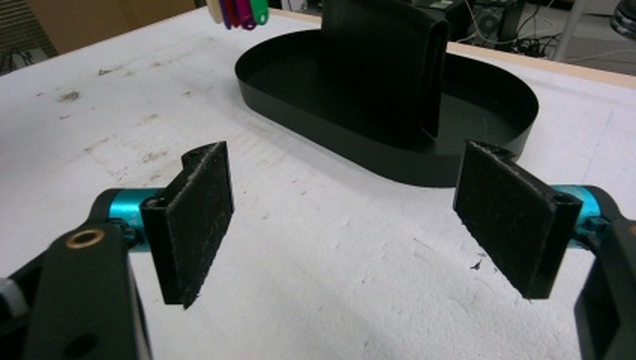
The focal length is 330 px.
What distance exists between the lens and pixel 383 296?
0.174 m

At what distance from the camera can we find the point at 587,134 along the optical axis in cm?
25.6

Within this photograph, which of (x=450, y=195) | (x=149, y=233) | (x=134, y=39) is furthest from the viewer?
(x=134, y=39)

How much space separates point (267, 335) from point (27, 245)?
0.620ft

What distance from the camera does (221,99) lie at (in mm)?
355

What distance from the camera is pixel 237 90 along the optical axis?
36.7 cm

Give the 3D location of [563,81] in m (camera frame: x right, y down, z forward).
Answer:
(0.242, -0.097, 0.319)

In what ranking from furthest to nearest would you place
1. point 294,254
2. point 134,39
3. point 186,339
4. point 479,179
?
point 134,39
point 294,254
point 186,339
point 479,179

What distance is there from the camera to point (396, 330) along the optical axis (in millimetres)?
160

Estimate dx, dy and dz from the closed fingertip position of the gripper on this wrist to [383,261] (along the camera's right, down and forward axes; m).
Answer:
(0.029, 0.041, 0.077)

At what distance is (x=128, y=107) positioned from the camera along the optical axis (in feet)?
1.193

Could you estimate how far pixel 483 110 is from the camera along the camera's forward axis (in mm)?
293

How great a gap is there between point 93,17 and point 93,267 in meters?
2.007

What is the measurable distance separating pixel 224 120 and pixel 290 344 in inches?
8.96

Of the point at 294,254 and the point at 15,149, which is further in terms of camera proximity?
the point at 15,149

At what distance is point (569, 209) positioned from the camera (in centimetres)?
6.8

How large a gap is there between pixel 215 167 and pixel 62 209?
0.745 feet

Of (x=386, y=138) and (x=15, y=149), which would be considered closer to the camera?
(x=386, y=138)

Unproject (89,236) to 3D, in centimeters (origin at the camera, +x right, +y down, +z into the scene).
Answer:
(-4.7, 1.2, 6.7)

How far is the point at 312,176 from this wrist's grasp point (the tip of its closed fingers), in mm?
138

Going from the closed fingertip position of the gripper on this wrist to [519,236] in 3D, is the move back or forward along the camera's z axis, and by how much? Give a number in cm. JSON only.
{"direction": "back", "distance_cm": 3.4}

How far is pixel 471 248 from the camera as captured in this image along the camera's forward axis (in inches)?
7.51

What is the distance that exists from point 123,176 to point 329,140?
17.4 centimetres

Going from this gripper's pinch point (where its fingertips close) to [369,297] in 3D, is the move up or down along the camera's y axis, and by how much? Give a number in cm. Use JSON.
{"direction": "down", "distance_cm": 5.7}

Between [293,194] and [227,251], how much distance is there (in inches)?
2.42

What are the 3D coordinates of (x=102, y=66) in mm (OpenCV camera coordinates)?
(-309, -162, 465)

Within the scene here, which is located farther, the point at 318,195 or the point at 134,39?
the point at 134,39
